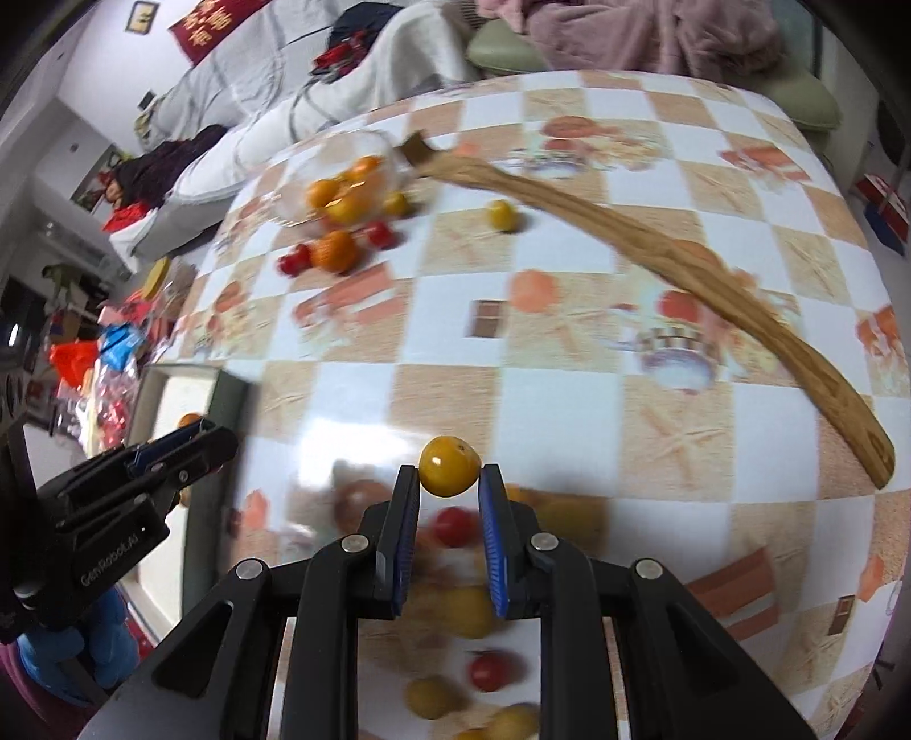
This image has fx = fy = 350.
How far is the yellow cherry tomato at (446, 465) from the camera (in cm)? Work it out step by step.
True size ≈ 2.1 cm
Endpoints: (425, 445), (469, 488)
Size in the image = √((469 - 425)² + (488 - 445)²) = 62 px
Distance from the camera = focal length × true size / size in the image = 350 × 2.1 / 62 = 11.9 cm
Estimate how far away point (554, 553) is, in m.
0.071
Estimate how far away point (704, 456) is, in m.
0.138
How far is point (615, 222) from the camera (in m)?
0.183
